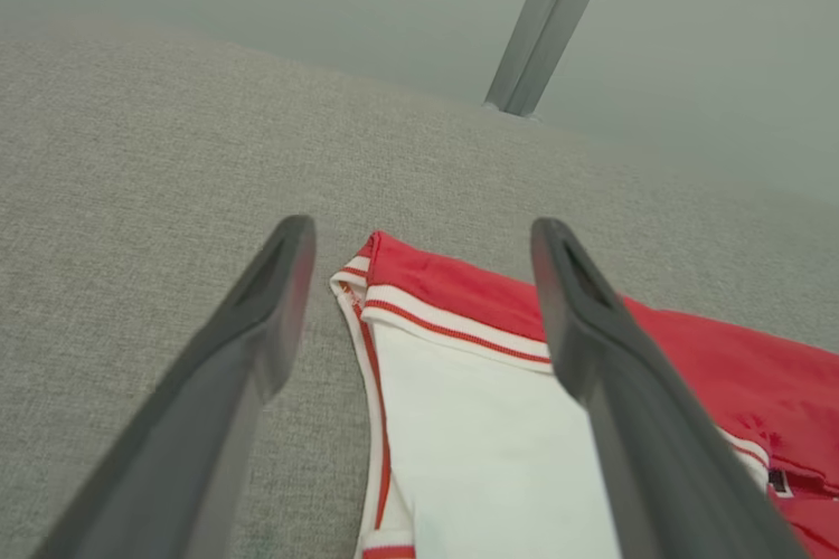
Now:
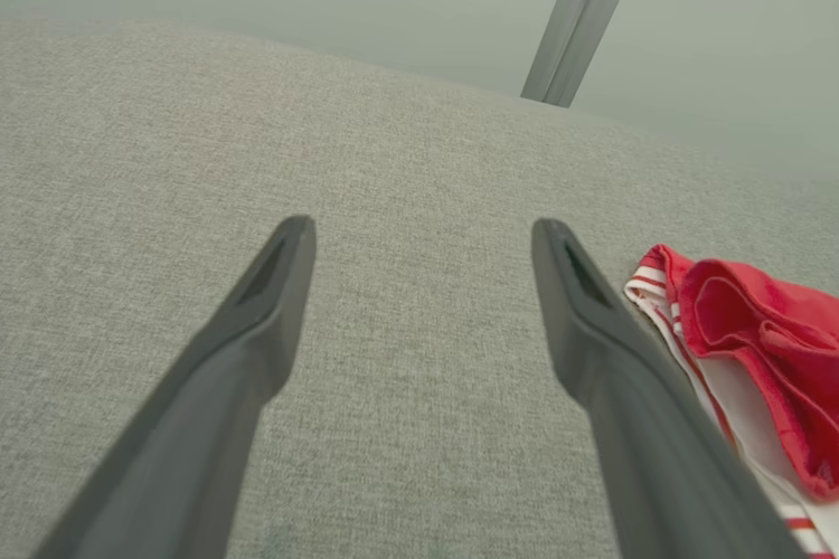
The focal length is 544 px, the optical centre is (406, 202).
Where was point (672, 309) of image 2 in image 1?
hidden
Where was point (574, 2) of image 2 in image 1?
[541, 8]
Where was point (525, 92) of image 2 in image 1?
[487, 99]
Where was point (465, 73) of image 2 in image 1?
[431, 74]
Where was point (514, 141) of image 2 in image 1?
[478, 159]
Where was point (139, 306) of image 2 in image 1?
[80, 351]
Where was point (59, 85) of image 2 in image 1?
out of view
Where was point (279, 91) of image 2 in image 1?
[237, 102]
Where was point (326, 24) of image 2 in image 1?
[289, 19]
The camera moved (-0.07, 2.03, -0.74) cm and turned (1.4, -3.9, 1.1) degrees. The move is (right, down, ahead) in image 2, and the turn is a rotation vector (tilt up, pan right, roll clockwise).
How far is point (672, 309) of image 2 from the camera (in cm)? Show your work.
Same point in image 1: hidden, so can't triangulate
Estimated depth: about 24.7 cm
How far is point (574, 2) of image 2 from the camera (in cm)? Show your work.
Same point in image 1: (541, 8)
Lens distortion: small
Corrected for the turn = (541, 8) rotated by (-1.4, 3.9, -1.1) degrees = (576, 16)
Disparity in y = 16 - 2 = 14 px
Pixels from centre = 16 - 202 = -186 px
Depth = (focal length * move down - pixels from centre * move ahead) / disparity = (544 * 2.03 - (-186) * (-0.74)) / 14 = (1104.32 - 137.64) / 14 = 966.68 / 14 = 69.0 cm
